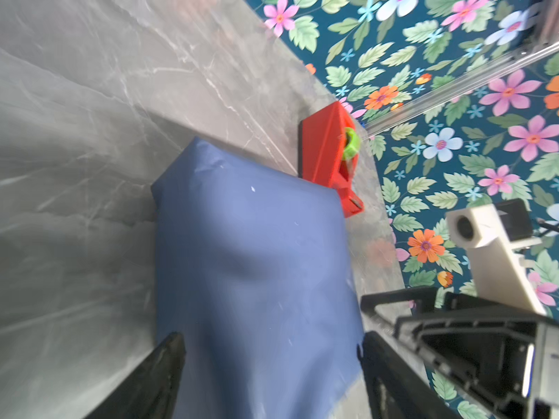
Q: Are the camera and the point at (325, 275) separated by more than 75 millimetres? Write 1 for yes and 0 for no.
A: 1
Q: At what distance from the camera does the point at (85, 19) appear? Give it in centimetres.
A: 15.5
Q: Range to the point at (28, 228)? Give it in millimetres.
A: 110
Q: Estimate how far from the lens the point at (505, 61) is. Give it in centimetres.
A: 58.1
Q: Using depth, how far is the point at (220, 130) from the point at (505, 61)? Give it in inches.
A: 29.5
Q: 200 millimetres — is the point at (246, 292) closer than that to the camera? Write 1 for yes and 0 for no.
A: 1
